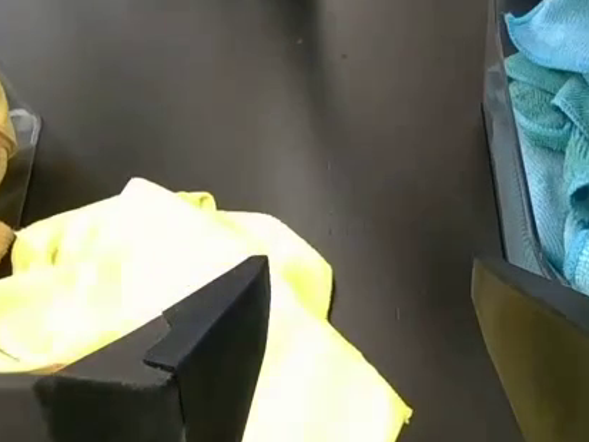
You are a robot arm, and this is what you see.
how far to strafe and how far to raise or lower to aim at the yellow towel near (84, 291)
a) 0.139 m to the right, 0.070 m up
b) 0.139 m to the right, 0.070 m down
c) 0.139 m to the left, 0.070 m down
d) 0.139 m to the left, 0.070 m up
c) 0.139 m to the left, 0.070 m down
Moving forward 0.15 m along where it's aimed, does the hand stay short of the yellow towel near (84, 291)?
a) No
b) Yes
a) No
